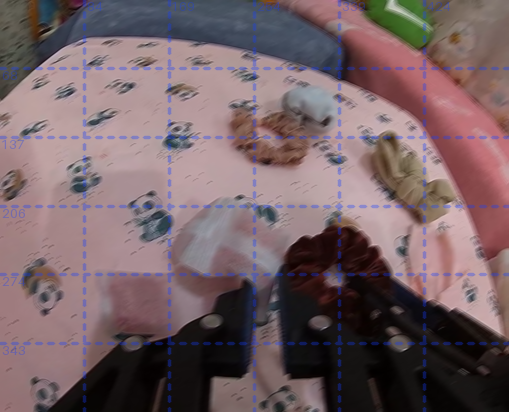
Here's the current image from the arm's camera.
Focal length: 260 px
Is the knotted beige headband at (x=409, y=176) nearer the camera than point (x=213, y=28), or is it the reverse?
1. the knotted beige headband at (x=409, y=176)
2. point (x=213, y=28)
1
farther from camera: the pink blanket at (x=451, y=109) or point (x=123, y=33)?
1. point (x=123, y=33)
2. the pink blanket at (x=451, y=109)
2
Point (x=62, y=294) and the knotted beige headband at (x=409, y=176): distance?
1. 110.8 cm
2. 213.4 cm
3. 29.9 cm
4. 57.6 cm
3
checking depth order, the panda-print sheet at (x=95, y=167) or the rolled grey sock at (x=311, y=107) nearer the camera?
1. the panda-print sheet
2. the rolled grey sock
1
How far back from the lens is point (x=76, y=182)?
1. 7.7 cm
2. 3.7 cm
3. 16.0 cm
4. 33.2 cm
3
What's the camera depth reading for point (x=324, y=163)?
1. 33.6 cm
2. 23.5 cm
2
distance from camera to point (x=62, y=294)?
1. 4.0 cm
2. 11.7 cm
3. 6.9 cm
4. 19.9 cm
2
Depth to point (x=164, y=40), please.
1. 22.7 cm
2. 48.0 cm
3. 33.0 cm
3
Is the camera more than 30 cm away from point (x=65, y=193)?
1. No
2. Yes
1
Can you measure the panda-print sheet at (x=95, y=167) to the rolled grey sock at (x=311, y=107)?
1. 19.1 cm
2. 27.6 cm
1
